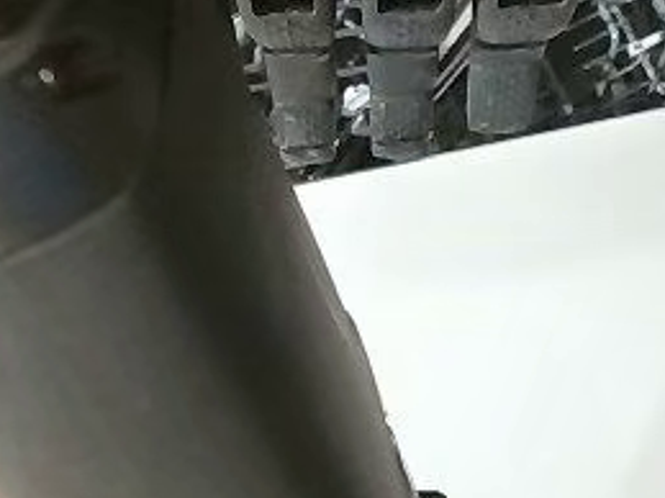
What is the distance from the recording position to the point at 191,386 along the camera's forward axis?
6.1 cm

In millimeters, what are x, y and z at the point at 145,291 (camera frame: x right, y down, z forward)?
(-14, 3, 56)

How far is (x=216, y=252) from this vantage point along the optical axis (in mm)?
59

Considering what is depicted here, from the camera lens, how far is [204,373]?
0.201 ft

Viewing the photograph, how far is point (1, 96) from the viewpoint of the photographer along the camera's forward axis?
0.049 meters

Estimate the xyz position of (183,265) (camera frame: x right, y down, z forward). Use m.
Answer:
(-0.011, 0.001, 0.058)

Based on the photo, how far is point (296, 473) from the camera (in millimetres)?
70

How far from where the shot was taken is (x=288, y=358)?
0.067m

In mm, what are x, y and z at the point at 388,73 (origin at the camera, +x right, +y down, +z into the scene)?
(12, -37, 166)

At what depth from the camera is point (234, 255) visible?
0.199 ft

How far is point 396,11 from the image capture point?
0.141 m

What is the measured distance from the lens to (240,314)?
6.2 cm
